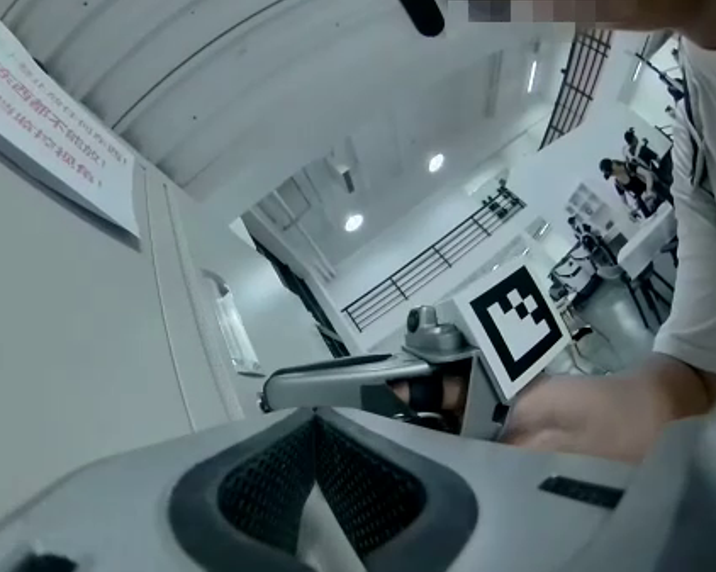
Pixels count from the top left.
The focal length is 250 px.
### Give the range difference of the spot at pixel (387, 119) relative to the spot at pixel (167, 72).
About 384.0 centimetres.

### How much distance separates the camera from the spot at pixel (443, 114)?
About 508.9 centimetres.

### Identify the one closer to the camera: the spot at pixel (231, 177) or the spot at pixel (523, 381).
The spot at pixel (523, 381).

### How far away from the viewer does the spot at pixel (292, 131) sit?
About 113.5 centimetres.

### What depth does the camera see the spot at pixel (245, 199) at?
About 120.1 centimetres.

### Measure the straight-line distance from the spot at pixel (167, 72) to the spot at pixel (387, 119).
About 470.9 centimetres.

